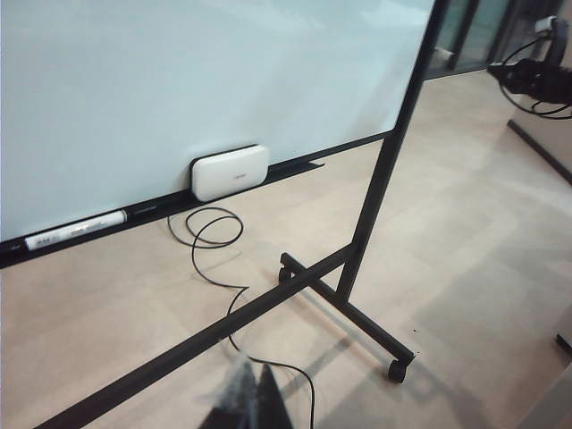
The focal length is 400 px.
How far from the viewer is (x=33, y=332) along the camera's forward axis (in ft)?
3.67

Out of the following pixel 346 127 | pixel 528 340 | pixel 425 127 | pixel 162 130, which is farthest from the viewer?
pixel 425 127

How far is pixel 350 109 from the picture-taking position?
0.76m

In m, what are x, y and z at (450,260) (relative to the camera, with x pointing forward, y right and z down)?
(1.678, 0.648, 0.185)

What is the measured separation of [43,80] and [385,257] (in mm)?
1420

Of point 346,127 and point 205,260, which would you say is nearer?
point 346,127

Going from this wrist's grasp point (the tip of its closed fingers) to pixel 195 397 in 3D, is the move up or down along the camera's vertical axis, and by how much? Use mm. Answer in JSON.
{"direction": "down", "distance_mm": 425}

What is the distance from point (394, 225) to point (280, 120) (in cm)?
130.8

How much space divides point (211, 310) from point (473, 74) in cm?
456.8

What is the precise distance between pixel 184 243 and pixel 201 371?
0.55 meters

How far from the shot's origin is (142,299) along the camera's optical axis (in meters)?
1.27

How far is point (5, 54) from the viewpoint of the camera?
0.34 meters

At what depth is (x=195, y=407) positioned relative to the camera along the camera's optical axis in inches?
40.10

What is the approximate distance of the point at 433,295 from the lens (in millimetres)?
1482

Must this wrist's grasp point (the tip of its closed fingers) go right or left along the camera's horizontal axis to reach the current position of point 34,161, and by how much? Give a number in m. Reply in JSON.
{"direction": "left", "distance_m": 0.249}

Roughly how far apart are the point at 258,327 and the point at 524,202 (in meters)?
1.71

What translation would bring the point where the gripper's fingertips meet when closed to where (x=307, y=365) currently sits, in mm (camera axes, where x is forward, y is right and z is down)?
(1069, 47, 390)

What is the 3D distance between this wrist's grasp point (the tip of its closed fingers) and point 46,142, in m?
0.41

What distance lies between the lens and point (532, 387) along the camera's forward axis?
1.21 meters

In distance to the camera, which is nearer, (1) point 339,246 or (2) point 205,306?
(2) point 205,306

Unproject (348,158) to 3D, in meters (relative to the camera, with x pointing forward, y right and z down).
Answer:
(2.372, 0.318, -0.334)

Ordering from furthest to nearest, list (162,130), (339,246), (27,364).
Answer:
(339,246)
(27,364)
(162,130)

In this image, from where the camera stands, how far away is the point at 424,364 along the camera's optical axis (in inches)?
48.21

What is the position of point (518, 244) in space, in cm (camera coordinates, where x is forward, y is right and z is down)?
(184.9, 102.0, 13.0)

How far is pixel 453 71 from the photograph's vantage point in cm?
441.5

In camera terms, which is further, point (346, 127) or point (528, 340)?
point (528, 340)

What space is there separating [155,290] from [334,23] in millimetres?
1013
